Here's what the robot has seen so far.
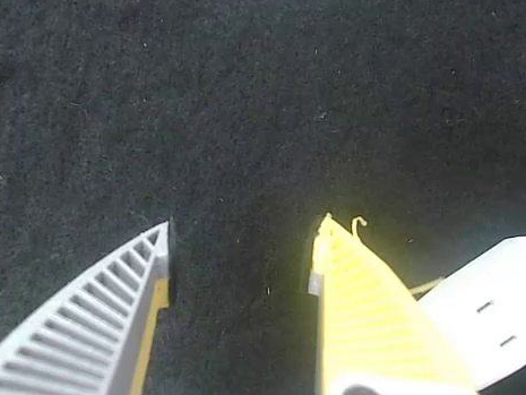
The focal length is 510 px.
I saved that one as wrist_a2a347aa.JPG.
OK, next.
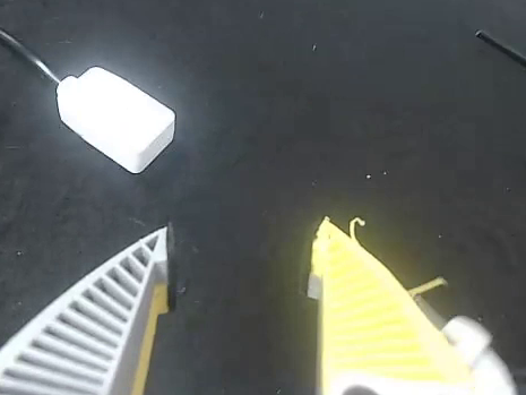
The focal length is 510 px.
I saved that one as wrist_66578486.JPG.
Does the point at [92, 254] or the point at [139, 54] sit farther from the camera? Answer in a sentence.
The point at [139, 54] is more distant.
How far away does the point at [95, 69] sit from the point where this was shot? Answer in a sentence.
Its depth is about 232 millimeters.
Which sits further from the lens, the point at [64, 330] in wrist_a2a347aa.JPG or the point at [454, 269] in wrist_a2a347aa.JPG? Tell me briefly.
The point at [454, 269] in wrist_a2a347aa.JPG.
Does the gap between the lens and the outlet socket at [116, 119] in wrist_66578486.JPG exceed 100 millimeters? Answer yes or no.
yes
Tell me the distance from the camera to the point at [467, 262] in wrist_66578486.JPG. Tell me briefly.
247 millimeters.
